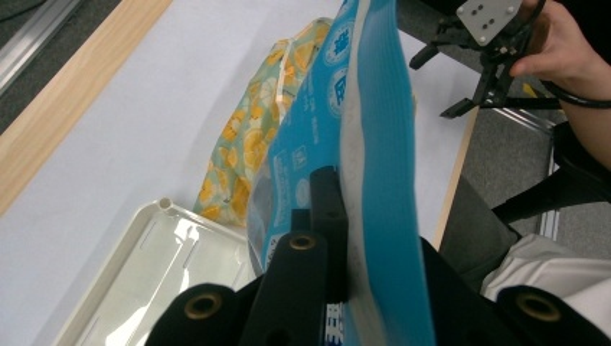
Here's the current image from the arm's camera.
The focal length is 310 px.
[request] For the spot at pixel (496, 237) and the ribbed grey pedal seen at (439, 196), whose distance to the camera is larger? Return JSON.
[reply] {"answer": null}
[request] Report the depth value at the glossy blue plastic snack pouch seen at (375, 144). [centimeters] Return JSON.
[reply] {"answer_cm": 7.5}
